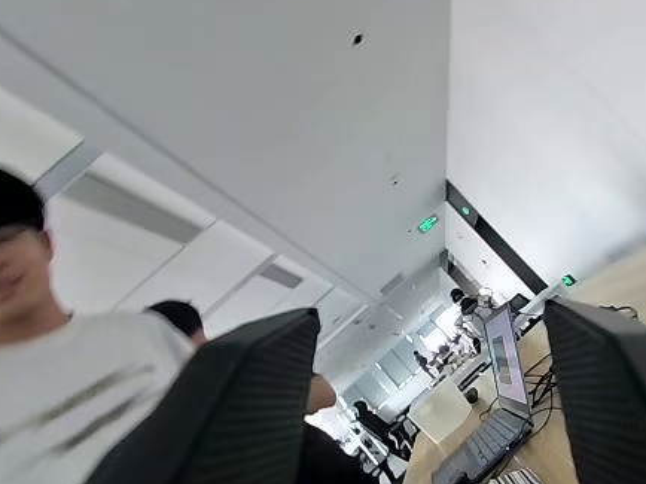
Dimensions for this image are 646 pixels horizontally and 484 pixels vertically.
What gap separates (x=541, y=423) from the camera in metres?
0.711

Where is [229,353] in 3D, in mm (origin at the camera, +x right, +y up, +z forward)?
(-14, -18, 72)

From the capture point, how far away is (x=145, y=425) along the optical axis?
0.063 m

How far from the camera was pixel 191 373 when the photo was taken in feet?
0.233

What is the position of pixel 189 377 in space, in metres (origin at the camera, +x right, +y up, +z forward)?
(-0.020, -0.021, 0.070)

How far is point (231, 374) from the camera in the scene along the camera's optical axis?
0.220ft

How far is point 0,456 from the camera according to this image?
0.702 meters

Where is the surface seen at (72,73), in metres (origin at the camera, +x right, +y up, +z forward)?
(-0.665, 0.444, 1.422)

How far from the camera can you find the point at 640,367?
5.8 centimetres

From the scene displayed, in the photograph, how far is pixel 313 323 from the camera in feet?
0.326

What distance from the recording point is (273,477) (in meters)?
0.076

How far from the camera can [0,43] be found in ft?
4.307

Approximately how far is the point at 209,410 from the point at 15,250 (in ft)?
2.936
